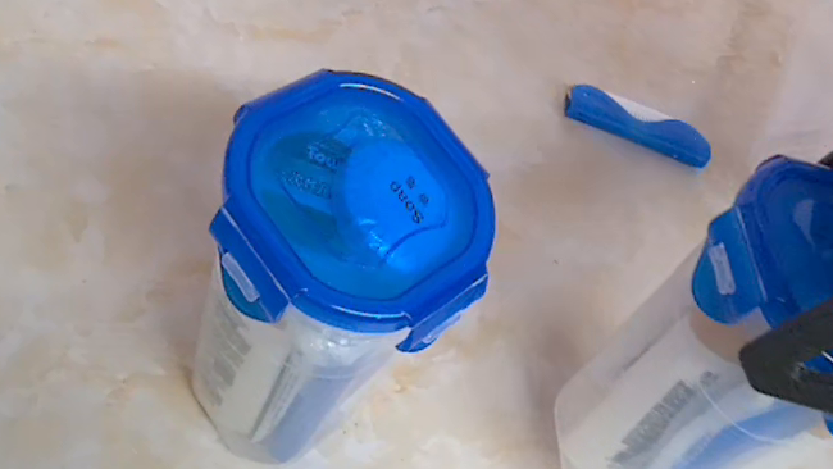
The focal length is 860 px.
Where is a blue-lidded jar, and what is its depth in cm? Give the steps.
Pixel: (356, 223)
Edge pixels: (219, 252), (481, 295)
Apparent size = sqrt((481 - 219)^2 + (295 - 252)^2) = 266 px
Real size ≈ 7.7 cm
Distance from the camera = focal length * real size / apparent size = 860 * 7.7 / 266 = 24.9 cm
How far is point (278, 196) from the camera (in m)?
0.25
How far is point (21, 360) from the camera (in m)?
0.34
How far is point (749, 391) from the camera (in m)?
0.27
